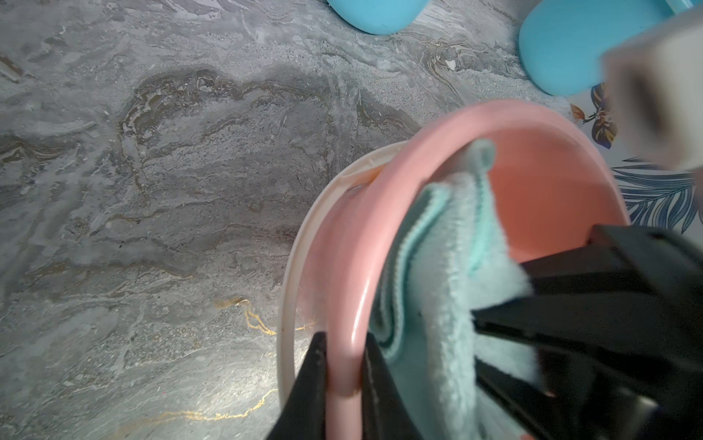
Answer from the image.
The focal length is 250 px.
Is pixel 220,172 or is the pink bucket at 342,304 the farther one from the camera? Tell me briefly.
I think pixel 220,172.
Estimate the camera's range to pixel 106,239. Tell me briefly.
About 0.201 m.
the depth at pixel 139,281? Tell me briefly.
About 0.204 m.
Tell me if pixel 227,105 is nearer to the camera than 0.12 m. True or false?
False.
